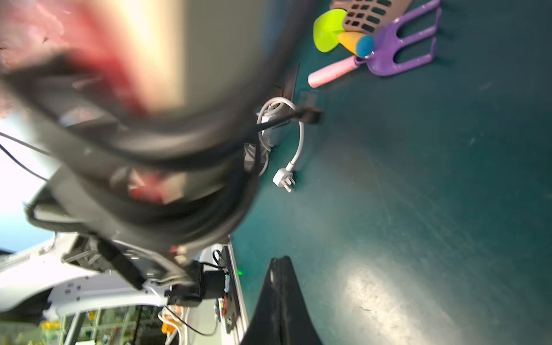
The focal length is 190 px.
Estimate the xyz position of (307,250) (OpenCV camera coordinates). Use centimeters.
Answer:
(4.9, 13.1, 30.6)

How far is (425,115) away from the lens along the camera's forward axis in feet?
0.67

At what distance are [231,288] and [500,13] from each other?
62.5 centimetres

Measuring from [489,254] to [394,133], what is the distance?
128 mm

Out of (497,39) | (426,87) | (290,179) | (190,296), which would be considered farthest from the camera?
(190,296)

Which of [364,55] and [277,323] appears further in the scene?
[364,55]

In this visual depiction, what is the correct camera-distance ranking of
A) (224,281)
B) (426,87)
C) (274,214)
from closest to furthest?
(426,87) < (274,214) < (224,281)

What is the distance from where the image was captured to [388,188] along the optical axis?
21.8 centimetres

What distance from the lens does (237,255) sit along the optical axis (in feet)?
1.72

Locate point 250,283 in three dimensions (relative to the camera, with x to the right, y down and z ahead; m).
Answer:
(-0.057, 0.254, 0.433)

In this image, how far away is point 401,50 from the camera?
0.24 metres

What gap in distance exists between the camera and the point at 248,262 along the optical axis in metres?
0.46

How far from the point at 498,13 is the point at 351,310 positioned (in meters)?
0.31

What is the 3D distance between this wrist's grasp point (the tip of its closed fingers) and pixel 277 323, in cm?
3.1

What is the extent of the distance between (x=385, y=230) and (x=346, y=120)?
0.506 feet

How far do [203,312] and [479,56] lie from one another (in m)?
0.84

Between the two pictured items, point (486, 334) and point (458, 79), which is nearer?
point (486, 334)

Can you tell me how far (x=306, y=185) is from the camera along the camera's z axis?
34.3cm

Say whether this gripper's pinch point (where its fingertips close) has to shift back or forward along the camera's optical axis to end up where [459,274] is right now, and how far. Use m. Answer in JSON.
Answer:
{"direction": "forward", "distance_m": 0.060}

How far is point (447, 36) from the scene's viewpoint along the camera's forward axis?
0.20 metres

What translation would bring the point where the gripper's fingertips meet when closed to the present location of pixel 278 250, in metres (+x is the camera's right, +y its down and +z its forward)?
(0.003, 0.107, 0.275)

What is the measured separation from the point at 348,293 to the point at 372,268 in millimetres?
45

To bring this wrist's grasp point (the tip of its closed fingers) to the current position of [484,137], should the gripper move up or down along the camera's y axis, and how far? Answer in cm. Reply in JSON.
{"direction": "up", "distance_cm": 6.9}

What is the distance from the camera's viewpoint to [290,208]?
0.37 m

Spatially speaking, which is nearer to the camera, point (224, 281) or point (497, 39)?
point (497, 39)

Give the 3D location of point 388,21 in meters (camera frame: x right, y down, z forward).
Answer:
(0.150, -0.175, 0.258)

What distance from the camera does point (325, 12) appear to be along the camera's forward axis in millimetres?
411
